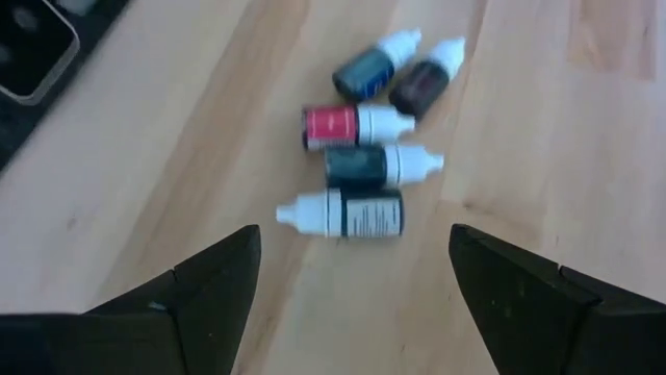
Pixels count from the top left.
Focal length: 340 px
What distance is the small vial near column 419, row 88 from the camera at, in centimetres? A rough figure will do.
15 centimetres
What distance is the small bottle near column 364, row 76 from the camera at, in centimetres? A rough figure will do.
15 centimetres
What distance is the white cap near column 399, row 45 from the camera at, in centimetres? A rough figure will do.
15 centimetres
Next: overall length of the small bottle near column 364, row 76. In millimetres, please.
49 millimetres
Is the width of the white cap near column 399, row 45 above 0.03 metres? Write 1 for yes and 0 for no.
0
